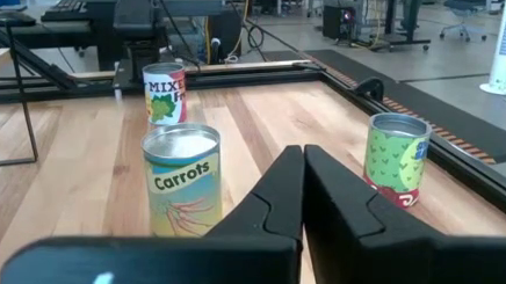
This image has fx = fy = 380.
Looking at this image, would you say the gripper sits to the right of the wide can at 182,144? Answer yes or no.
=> Yes
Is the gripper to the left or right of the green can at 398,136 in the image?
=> Left
